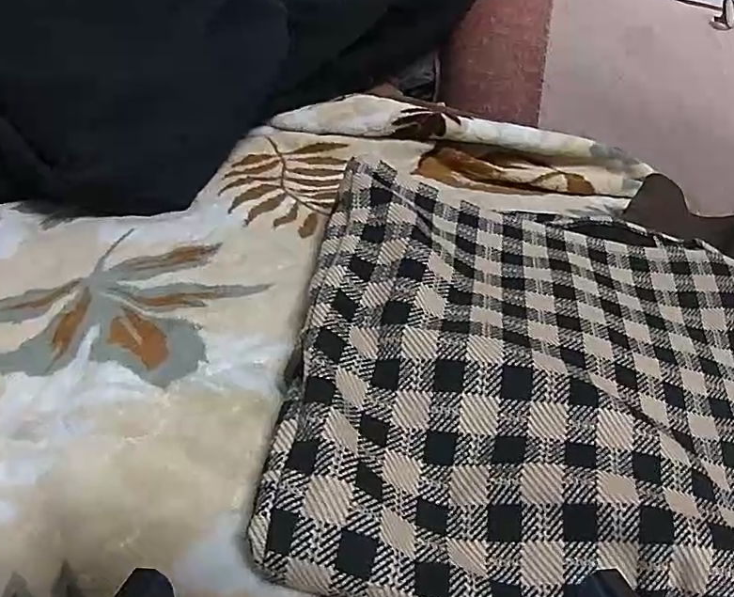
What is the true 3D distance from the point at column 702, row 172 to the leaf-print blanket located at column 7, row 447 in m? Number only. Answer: 0.593
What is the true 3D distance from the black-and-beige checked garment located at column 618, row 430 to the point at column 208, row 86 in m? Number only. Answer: 0.341
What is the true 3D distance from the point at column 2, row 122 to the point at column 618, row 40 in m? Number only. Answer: 0.533
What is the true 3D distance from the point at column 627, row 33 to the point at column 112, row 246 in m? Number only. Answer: 0.498
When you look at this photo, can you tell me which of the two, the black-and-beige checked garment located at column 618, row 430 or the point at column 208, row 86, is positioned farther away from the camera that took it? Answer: point at column 208, row 86
